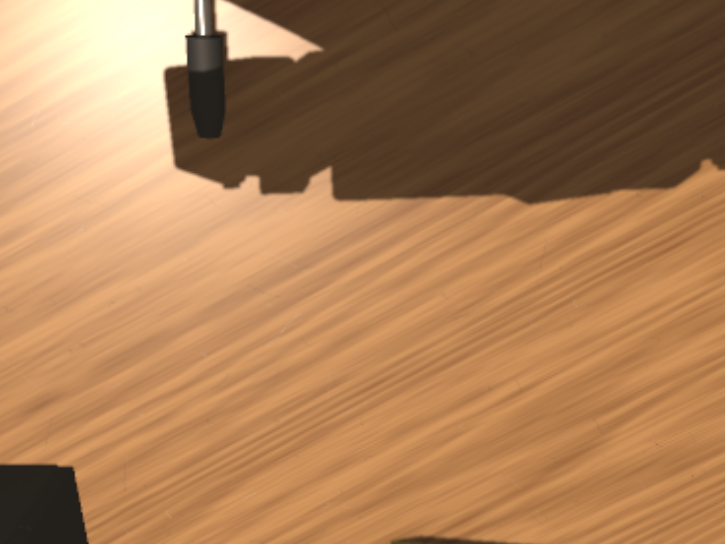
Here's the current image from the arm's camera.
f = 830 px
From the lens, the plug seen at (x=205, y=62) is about 8.5 inches away.
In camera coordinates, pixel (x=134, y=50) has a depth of 8.8 inches.
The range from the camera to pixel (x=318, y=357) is 10.3 inches.
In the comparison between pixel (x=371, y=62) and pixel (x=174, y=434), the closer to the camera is pixel (x=371, y=62).
